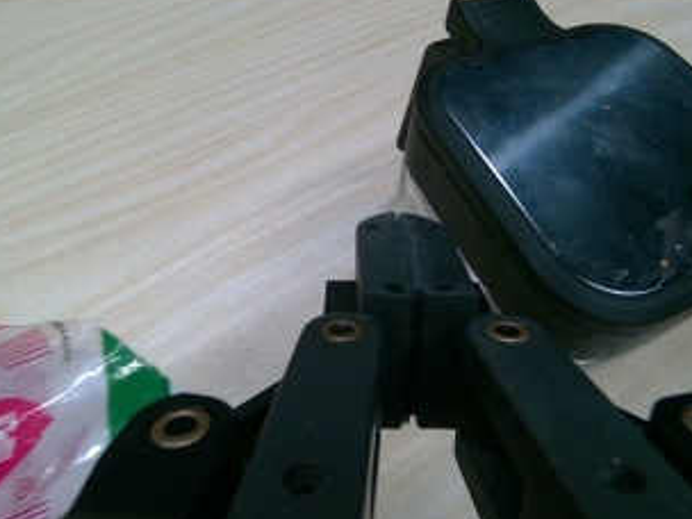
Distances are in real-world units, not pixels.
From the point at (67, 76) to the point at (51, 35) it is 3 cm.
From the point at (299, 174) to the point at (94, 260) it is 8 cm.
From the point at (599, 249) to the point at (347, 267) it is 11 cm.
Looking through the camera, the point at (87, 126) is about 21 cm away.
From where the picture was taken, the point at (347, 267) is about 18 cm away.
The distance between the lens and the point at (599, 249) is 9 cm.
From the viewpoint of this photo, the point at (67, 76) is 23 cm away.
The point at (51, 35) sits 24 cm from the camera.
